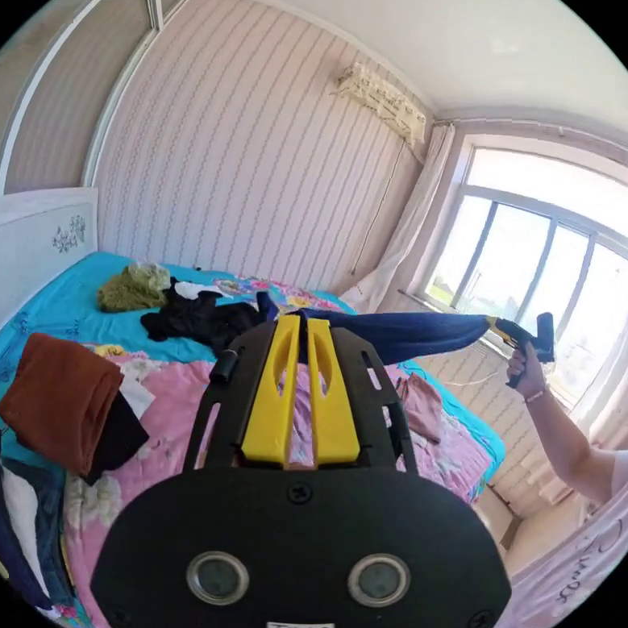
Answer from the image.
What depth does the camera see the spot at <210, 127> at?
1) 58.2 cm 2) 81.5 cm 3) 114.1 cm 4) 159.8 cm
3)
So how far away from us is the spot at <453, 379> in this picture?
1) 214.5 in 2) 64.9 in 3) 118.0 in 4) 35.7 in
2)
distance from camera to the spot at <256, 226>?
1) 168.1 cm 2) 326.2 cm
1)
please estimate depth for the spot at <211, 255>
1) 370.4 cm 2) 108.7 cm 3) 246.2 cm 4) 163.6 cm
4)
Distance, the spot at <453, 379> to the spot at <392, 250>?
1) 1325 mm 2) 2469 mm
1)
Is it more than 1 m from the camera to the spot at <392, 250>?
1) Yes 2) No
1)
